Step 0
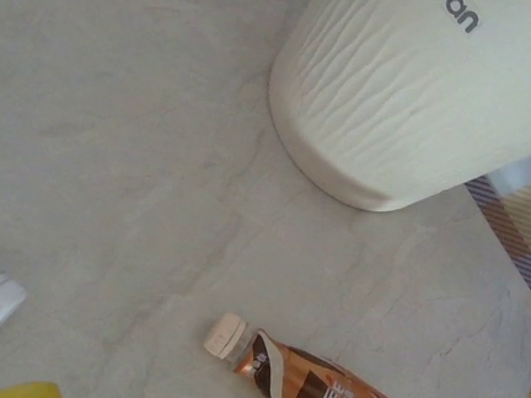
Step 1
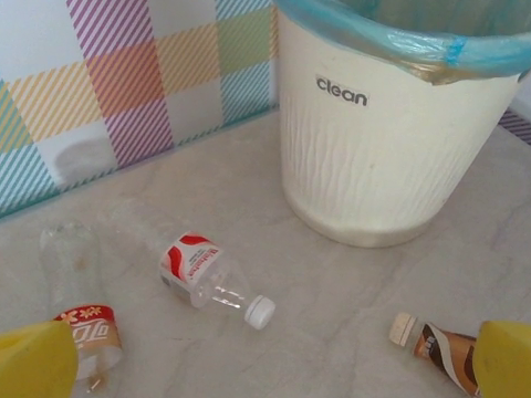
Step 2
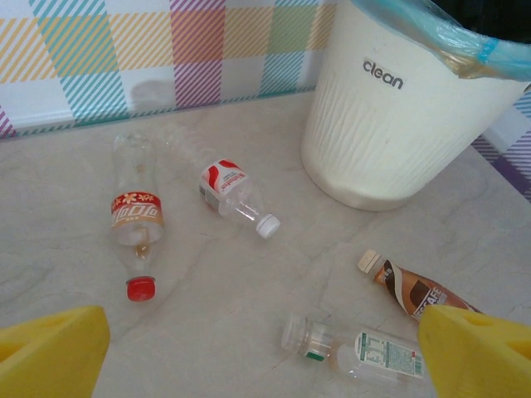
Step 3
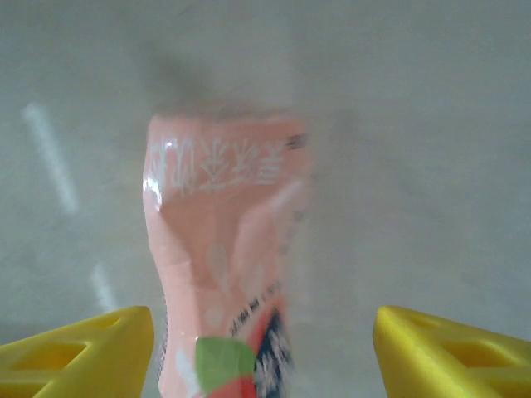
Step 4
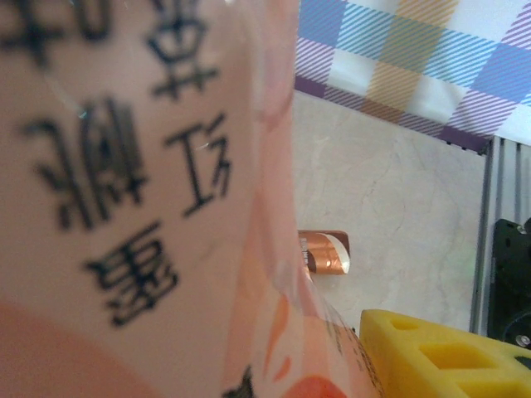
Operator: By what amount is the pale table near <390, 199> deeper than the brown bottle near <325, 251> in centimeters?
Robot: 12.7 cm behind.
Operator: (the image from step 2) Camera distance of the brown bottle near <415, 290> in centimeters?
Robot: Estimated at 40.7 cm.
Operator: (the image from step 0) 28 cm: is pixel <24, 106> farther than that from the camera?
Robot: Yes
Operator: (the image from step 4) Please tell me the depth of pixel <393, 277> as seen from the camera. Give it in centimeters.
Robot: Roughly 45.2 cm.
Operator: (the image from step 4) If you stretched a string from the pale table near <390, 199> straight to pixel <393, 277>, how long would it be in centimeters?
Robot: 13.9 cm
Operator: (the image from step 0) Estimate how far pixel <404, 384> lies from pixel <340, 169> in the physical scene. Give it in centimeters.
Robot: My estimate is 20.8 cm.
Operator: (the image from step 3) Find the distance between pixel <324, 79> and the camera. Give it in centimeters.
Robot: 16.1 cm, roughly.
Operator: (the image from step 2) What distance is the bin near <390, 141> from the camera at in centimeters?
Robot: Roughly 39.0 cm from the viewpoint.
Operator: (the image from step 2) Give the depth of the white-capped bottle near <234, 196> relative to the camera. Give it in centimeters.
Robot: About 43.7 cm from the camera.
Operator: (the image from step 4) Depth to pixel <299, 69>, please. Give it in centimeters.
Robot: Around 72.6 cm.
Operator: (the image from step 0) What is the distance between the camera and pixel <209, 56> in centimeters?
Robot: The depth is 47.6 cm.
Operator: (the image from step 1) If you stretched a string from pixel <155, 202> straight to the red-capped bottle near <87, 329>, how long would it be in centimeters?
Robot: 20.9 cm
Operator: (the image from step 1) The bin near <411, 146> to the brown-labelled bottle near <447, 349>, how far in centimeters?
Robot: Straight line: 20.1 cm.
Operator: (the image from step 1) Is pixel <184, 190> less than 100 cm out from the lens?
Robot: Yes
